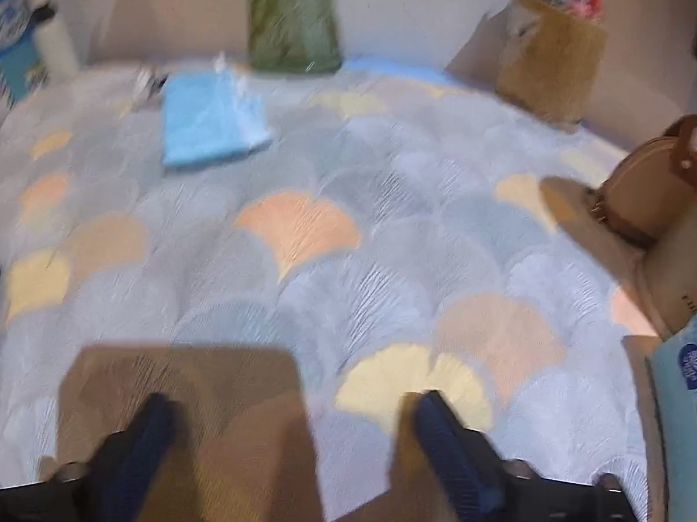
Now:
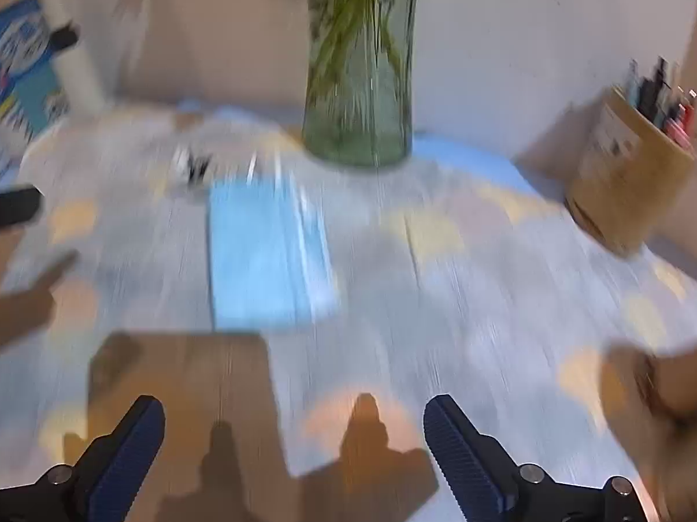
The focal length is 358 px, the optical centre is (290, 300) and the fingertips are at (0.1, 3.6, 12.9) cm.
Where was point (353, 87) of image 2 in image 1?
[285, 15]
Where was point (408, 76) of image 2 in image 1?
[331, 1]
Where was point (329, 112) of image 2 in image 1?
[268, 39]
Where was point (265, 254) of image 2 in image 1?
[207, 113]
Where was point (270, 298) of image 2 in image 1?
[211, 141]
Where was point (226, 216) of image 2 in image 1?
[177, 96]
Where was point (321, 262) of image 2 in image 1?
[254, 112]
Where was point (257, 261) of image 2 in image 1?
[201, 118]
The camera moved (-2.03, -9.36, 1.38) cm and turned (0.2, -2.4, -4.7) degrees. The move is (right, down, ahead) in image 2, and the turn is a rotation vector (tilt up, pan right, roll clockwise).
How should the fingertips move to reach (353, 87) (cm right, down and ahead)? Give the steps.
Same point in image 1: (285, 15)
Lens distortion: too large to triangulate
Estimated depth ≈ 22.6 cm
Right of the camera ≈ 4.6 cm
Down from the camera ≈ -15.7 cm
Offset = (right, down, depth) - fingertips = (4.6, -15.7, 22.6) - (0.1, 3.6, 12.9) = (4.5, -19.3, 9.7) cm
Is that point where the fingertips would close? no
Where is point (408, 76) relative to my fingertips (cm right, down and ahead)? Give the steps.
Same point in image 1: (331, 1)
Lens distortion: too large to triangulate
Estimated depth ≈ 21.9 cm
Right of the camera ≈ 8.8 cm
Down from the camera ≈ -16.9 cm
Offset = (right, down, depth) - fingertips = (8.8, -16.9, 21.9) - (0.1, 3.6, 12.9) = (8.7, -20.5, 9.0) cm
Is that point where the fingertips would close? no
